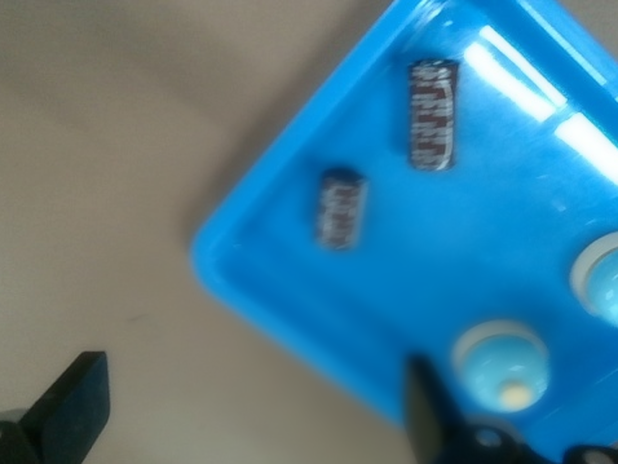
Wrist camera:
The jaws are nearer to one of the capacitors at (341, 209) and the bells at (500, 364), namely the capacitors.
